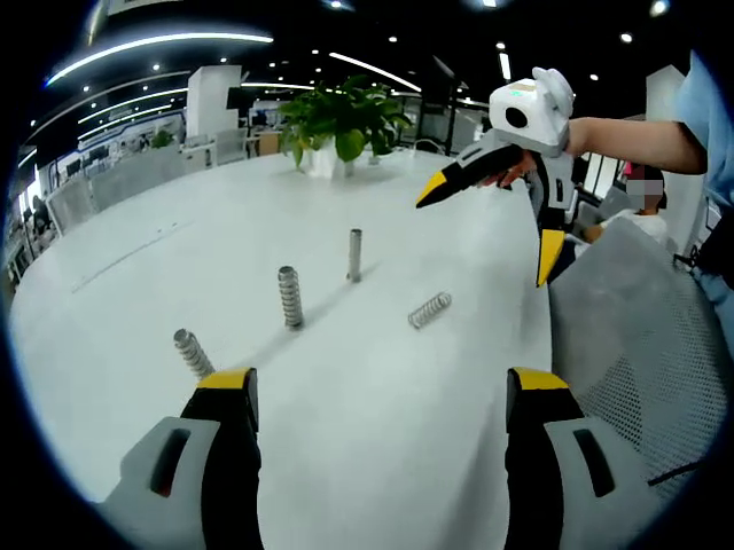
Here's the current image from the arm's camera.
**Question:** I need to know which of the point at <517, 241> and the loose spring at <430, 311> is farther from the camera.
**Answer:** the point at <517, 241>

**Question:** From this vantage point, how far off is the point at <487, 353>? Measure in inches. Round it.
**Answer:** 8 inches

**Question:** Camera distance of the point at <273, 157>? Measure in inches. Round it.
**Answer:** 39 inches

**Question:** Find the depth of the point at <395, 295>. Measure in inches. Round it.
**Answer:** 10 inches

